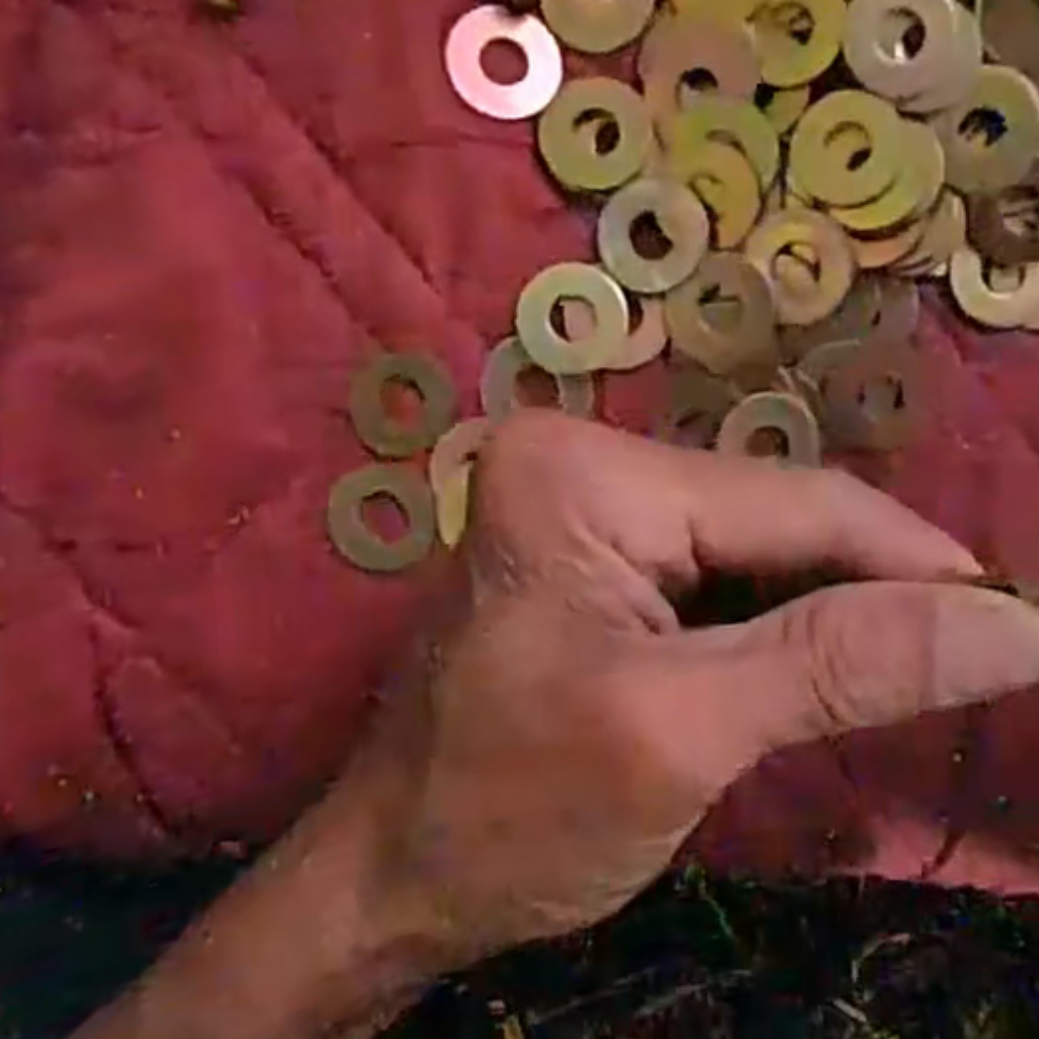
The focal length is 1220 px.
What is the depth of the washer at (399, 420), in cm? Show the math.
Edge pixels: (349, 405), (457, 405)
Physical size ≈ 2.4 cm
Apparent size = 457 - 349 = 108 px
Distance from the camera = focal length · physical size / apparent size = 1220 · 2.4 / 108 = 27.1 cm
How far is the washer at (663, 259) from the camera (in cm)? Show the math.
Edge pixels: (653, 178), (653, 294)
Physical size ≈ 2.6 cm
Apparent size = 294 - 178 = 116 px
Distance from the camera = focal length · physical size / apparent size = 1220 · 2.6 / 116 = 27.3 cm
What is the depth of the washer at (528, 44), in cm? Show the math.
Edge pixels: (444, 64), (563, 64)
Physical size ≈ 2.6 cm
Apparent size = 563 - 444 = 119 px
Distance from the camera = focal length · physical size / apparent size = 1220 · 2.6 / 119 = 26.7 cm
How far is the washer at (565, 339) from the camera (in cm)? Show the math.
Edge pixels: (514, 318), (629, 318)
Physical size ≈ 2.6 cm
Apparent size = 629 - 514 = 115 px
Distance from the camera = focal length · physical size / apparent size = 1220 · 2.6 / 115 = 27.6 cm
